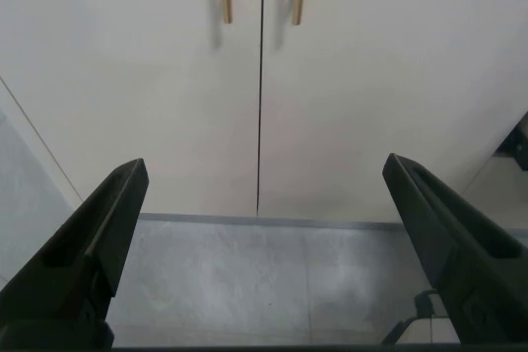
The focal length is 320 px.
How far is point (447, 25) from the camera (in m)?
0.402
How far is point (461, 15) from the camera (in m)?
0.392
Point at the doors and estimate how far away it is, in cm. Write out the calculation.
Position in the image: (343, 108)
Endpoints: (262, 110), (526, 110)
Span in the image = 526 − 262 = 264 px
Real span ≈ 41.6 cm
Distance = focal length × real span ÷ span in the image = 320 × 41.6 ÷ 264 = 50.4 cm
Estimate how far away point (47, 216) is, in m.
0.680
